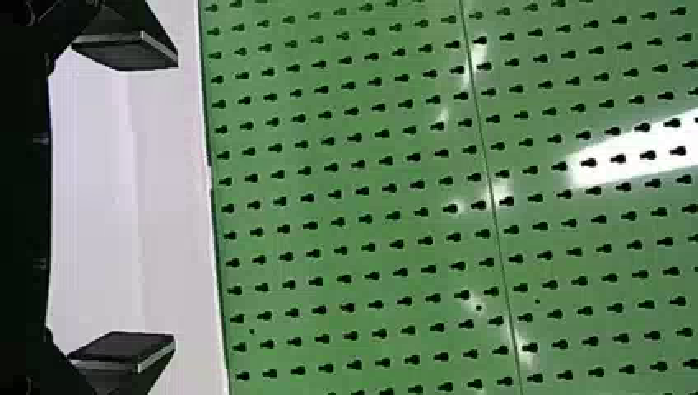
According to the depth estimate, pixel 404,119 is 65.3 cm from the camera.
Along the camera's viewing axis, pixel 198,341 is 55.6 cm out.
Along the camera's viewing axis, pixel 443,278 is 62.4 cm out.
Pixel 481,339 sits 61.1 cm from the camera.
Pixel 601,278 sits 60.7 cm from the camera.
